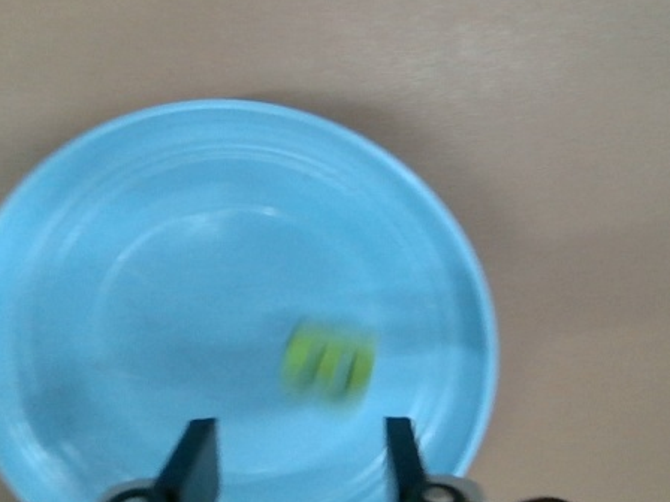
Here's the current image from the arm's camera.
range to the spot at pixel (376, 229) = 22.4 cm
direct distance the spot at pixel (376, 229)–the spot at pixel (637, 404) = 14.1 cm
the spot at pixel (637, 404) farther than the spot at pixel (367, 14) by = 3.7 cm
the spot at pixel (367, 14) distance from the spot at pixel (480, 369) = 14.1 cm
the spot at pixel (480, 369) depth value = 22.1 cm
